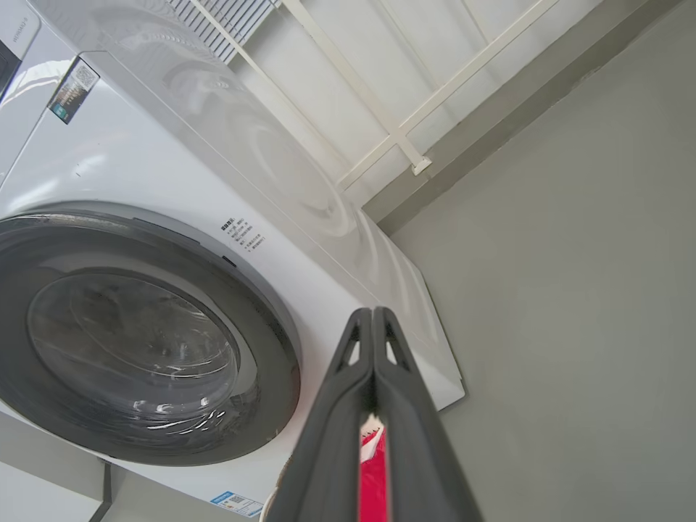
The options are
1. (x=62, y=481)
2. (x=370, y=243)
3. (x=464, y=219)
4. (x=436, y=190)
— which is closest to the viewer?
(x=370, y=243)

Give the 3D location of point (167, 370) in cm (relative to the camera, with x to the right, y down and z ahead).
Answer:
(-32.8, 19.9, 64.0)

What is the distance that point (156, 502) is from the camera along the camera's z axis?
1311 millimetres

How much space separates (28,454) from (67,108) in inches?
83.91

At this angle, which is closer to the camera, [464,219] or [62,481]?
[464,219]

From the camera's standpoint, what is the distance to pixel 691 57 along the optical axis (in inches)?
33.28

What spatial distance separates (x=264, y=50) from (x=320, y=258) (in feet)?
3.655

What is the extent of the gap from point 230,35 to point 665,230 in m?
1.351

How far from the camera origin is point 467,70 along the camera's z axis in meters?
1.250

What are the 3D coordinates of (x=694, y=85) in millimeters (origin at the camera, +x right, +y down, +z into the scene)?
(788, -404, 776)

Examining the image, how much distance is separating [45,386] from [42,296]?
179 mm

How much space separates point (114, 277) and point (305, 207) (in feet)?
0.960

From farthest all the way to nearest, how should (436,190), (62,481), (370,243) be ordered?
(62,481) → (436,190) → (370,243)

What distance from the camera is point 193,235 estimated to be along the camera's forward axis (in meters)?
0.459

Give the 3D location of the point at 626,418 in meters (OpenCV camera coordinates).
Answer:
(0.384, 0.217, 0.451)

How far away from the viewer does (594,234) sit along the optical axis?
0.705 m

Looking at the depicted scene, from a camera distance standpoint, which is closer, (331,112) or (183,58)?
(183,58)

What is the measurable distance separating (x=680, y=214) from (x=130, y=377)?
1035 mm

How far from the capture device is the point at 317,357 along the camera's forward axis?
0.562 m

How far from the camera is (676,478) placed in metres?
0.370

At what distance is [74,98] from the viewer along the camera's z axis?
38.8 centimetres

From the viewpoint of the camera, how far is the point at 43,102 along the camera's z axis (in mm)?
389

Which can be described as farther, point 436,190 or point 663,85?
point 436,190
